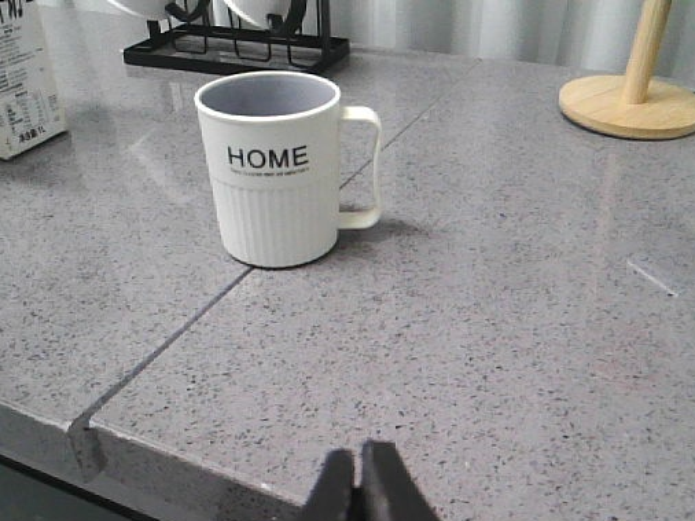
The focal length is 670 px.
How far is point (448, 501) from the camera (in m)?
0.276
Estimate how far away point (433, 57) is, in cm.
75.9
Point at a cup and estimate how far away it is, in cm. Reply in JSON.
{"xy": [269, 123], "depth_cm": 35.5}
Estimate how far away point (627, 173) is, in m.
0.518
